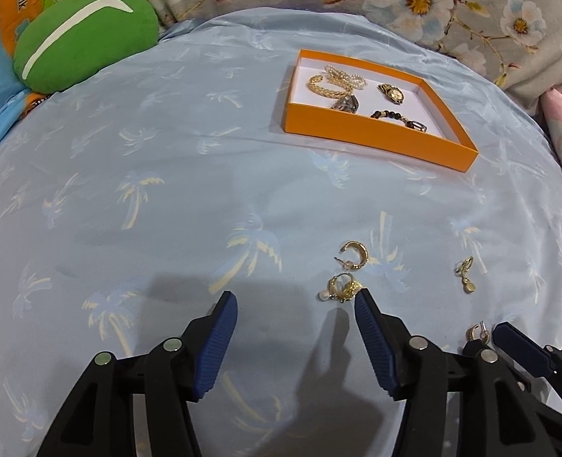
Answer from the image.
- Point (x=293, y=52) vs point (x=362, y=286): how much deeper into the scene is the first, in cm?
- 25.5 cm
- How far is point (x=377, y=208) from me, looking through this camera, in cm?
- 17.6 cm
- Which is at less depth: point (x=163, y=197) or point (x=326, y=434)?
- Point (x=326, y=434)
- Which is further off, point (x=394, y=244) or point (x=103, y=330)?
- Point (x=394, y=244)
